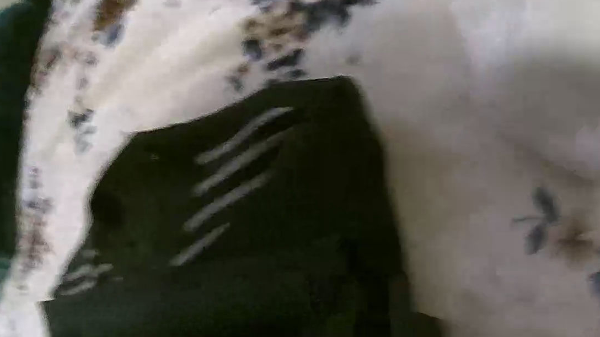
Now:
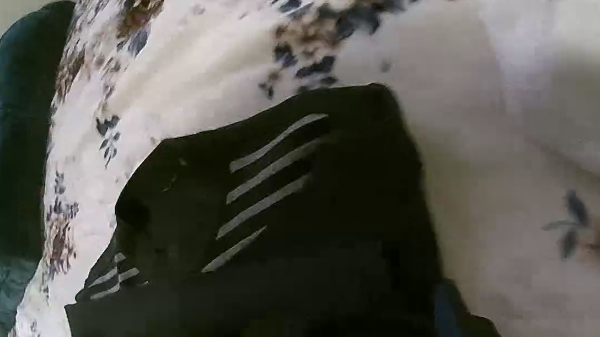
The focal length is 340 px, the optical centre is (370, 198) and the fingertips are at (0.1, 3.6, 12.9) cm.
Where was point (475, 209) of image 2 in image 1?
[442, 204]
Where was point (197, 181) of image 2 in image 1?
[166, 175]
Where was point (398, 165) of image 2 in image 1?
[361, 159]
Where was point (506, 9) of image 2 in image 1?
[477, 2]
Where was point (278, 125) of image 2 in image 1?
[245, 119]
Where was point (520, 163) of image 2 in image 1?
[488, 157]
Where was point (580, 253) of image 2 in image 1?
[550, 248]
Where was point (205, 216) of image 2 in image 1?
[174, 210]
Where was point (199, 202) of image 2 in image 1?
[168, 196]
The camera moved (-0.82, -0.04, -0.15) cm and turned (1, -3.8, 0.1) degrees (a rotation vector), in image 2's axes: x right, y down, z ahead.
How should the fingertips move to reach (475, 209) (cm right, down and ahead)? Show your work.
Same point in image 1: (442, 204)
Lens distortion: too large to triangulate
Depth ≈ 21.2 cm
Right of the camera ≈ 6.8 cm
Down from the camera ≈ 0.7 cm
From the fingertips = (right, down, depth) − fingertips = (6.8, 0.7, 21.2) − (0.1, 3.6, 12.9) = (6.7, -2.9, 8.3) cm
Is that point where the fingertips would close? no
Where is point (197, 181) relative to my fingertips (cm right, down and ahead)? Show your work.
Same point in image 1: (166, 175)
Lens distortion: too large to triangulate
Depth ≈ 26.3 cm
Right of the camera ≈ -14.7 cm
Down from the camera ≈ -1.4 cm
From the fingertips = (right, down, depth) − fingertips = (-14.7, -1.4, 26.3) − (0.1, 3.6, 12.9) = (-14.8, -5.0, 13.4) cm
Is that point where the fingertips would close? no
